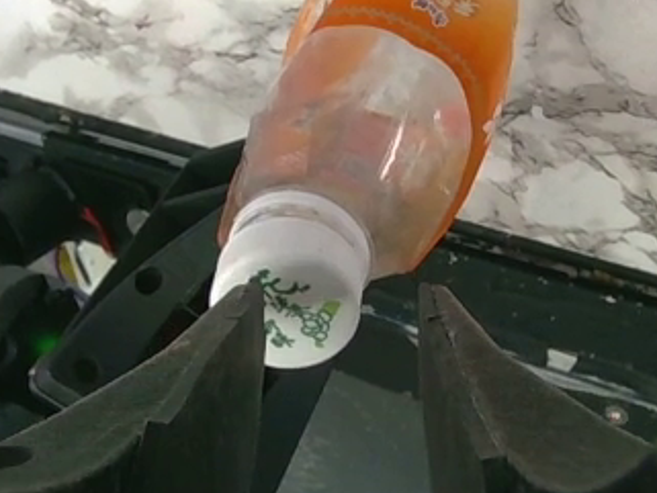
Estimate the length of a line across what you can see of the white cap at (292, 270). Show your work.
Physical size ≈ 3.5 cm
Edge pixels: (271, 364), (310, 195)
Size in the image = √((310 - 271)² + (364 - 195)²) = 173 px
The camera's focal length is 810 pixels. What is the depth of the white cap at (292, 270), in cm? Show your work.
Distance from the camera = focal length × physical size / size in the image = 810 × 3.5 / 173 = 16.4 cm
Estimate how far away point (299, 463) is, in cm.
63.7
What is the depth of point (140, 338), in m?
0.25
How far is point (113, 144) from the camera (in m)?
0.56
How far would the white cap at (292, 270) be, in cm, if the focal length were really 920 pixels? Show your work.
Distance from the camera = focal length × physical size / size in the image = 920 × 3.5 / 173 = 18.6 cm
